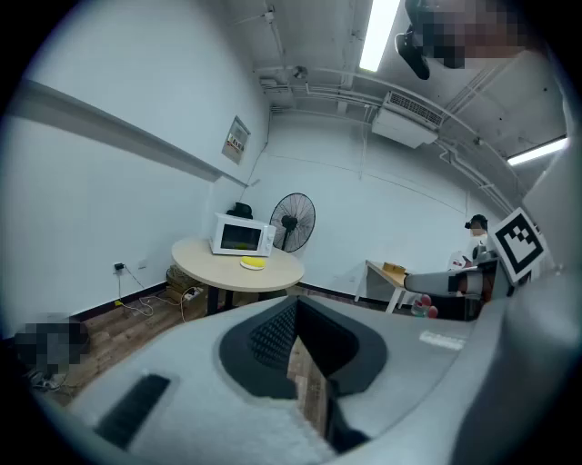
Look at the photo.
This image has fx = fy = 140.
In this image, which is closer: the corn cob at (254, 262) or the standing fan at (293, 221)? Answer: the corn cob
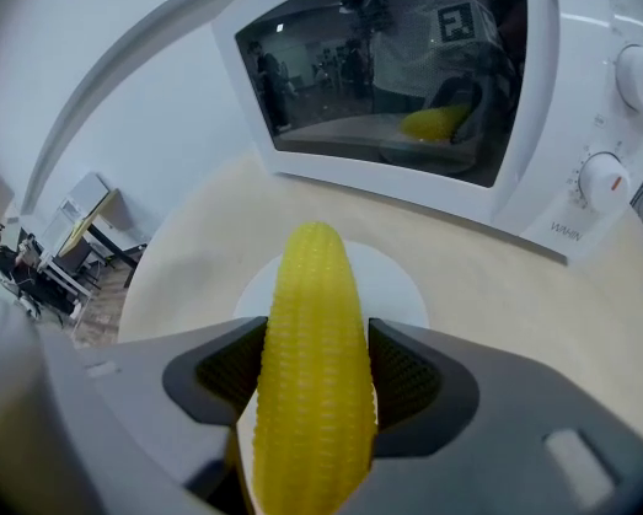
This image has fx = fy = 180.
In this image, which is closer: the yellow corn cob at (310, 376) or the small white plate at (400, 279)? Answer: the yellow corn cob
